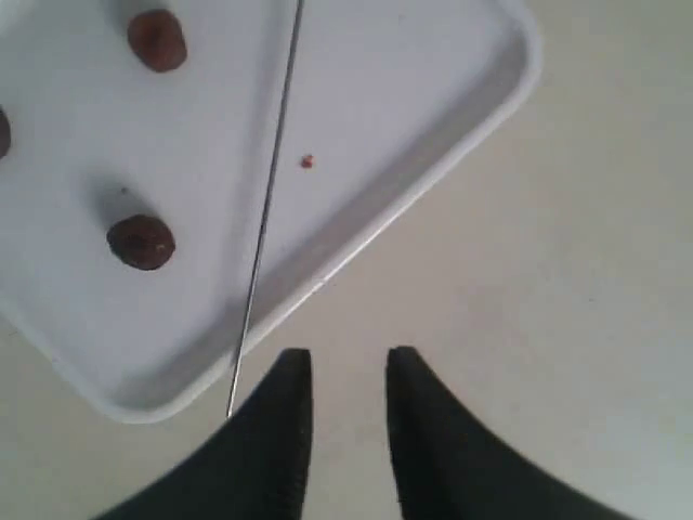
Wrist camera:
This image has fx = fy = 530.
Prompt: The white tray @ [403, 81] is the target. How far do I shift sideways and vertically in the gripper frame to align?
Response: right by 1.0 in and up by 2.2 in

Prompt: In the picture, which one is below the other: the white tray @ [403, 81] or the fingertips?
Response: the fingertips

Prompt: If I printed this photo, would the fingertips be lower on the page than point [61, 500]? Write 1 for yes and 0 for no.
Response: 0

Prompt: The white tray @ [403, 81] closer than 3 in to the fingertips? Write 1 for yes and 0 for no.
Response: 0

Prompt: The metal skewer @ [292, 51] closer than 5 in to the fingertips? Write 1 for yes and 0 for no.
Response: 0

